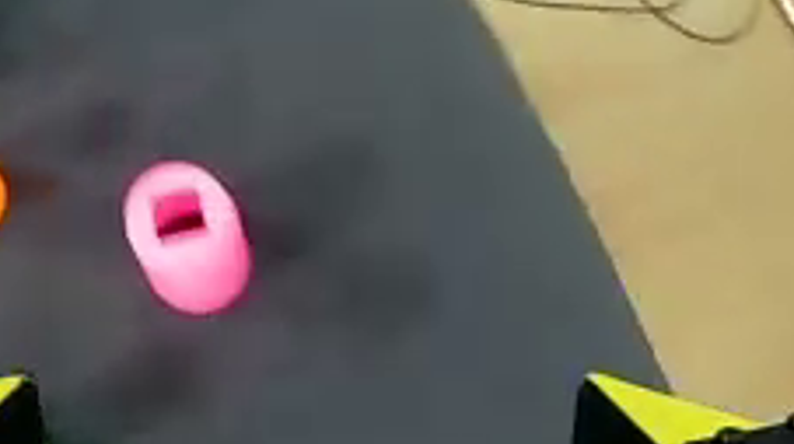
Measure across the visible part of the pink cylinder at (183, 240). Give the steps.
Physical span: about 3.4 cm
Opposite edges: (142, 261), (236, 214)
Apparent span = sqrt((236 - 142)^2 + (261 - 214)^2) = 105 px
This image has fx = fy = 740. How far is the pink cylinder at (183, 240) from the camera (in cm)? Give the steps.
Depth = focal length * physical span / apparent span = 740 * 3.4 / 105 = 24.0 cm
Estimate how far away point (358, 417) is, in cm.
25.9
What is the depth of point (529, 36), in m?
1.206
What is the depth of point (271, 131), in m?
0.306
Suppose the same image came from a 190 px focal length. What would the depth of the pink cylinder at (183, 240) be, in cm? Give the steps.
Depth = focal length * physical span / apparent span = 190 * 3.4 / 105 = 6.2 cm
